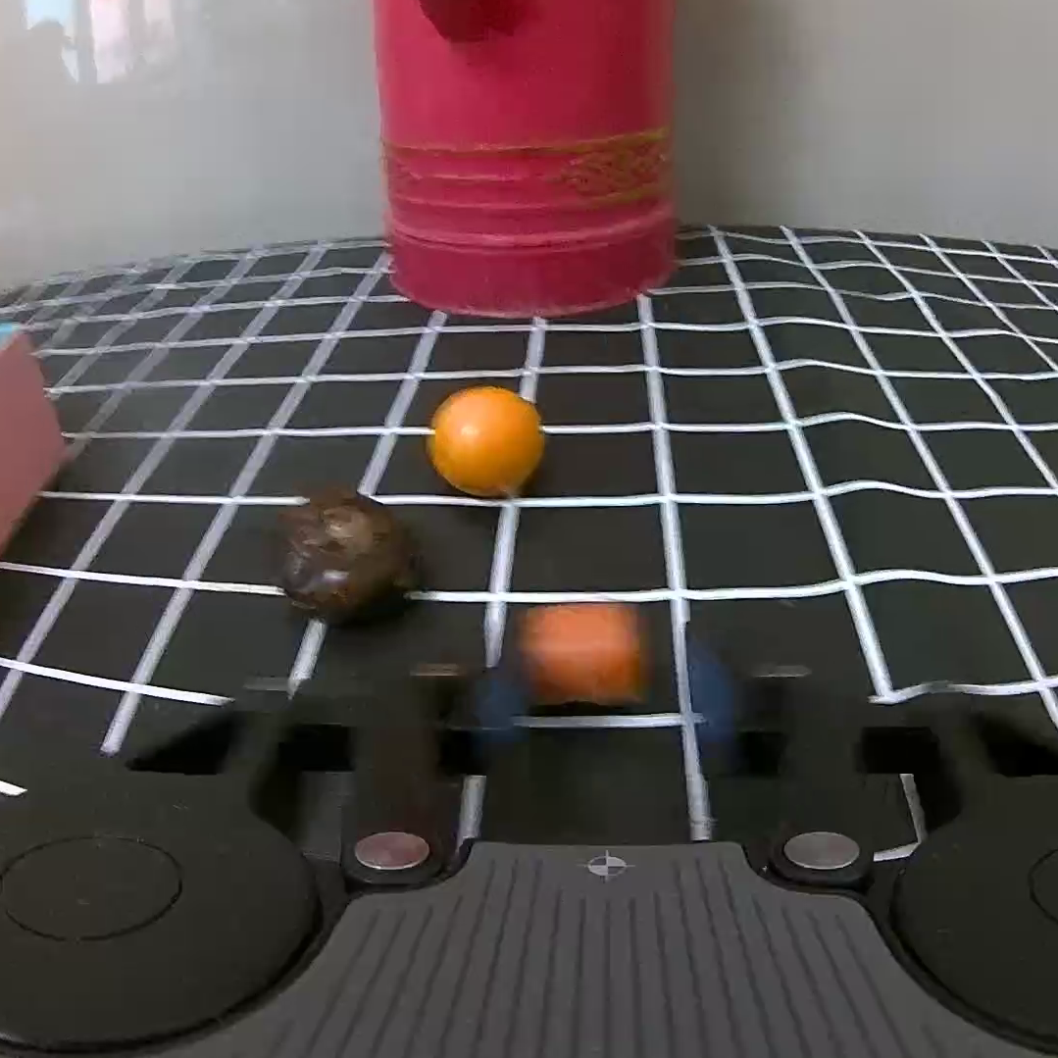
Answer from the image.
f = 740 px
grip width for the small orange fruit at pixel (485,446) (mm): 32
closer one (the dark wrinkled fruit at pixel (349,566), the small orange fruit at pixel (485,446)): dark wrinkled fruit
